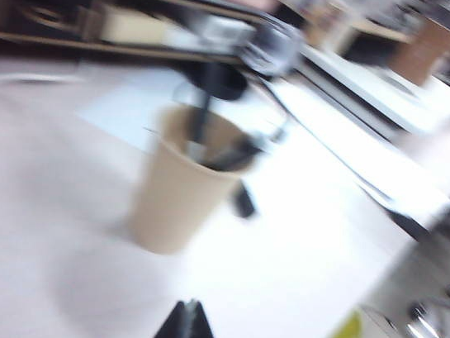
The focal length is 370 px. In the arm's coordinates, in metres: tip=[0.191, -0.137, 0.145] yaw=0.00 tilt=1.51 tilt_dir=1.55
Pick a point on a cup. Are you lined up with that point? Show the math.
Cup: at (178, 188)
Going straight down, the gripper lands: below the image
Error right in the image ≈ 0.002 m
Error up in the image ≈ 0.127 m
Image right, in the arm's axes = (cos(yaw), sin(yaw)) = (cos(0.00), sin(0.00)) = (1.000, 0.000)
Image up, in the arm's axes = (-sin(yaw), cos(yaw)) = (0.000, 1.000)
Move = error right · image right + error up · image up = 0.002 · (1.000, 0.000) + 0.127 · (0.000, 1.000) = (0.002, 0.127) m
Target = tip + move = (0.191, -0.137) + (0.002, 0.127) = (0.193, -0.010) m
Distance to move = √(0.002² + 0.127²) = 0.127 m
Lined up (within 0.02 m)? 0.127 ≥ 0.02, so no
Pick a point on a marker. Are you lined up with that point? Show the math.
Marker: at (243, 202)
Going straight down, the gripper lands: below the image
Error right in the image ≈ 0.077 m
Error up in the image ≈ 0.219 m
Image right, in the arm's axes = (cos(yaw), sin(yaw)) = (cos(0.00), sin(0.00)) = (1.000, 0.000)
Image up, in the arm's axes = (-sin(yaw), cos(yaw)) = (0.000, 1.000)
Move = error right · image right + error up · image up = 0.077 · (1.000, 0.000) + 0.219 · (0.000, 1.000) = (0.077, 0.219) m
Target = tip + move = (0.191, -0.137) + (0.077, 0.219) = (0.268, 0.082) m
Distance to move = √(0.077² + 0.219²) = 0.232 m
Lined up (within 0.02 m)? 0.232 ≥ 0.02, so no
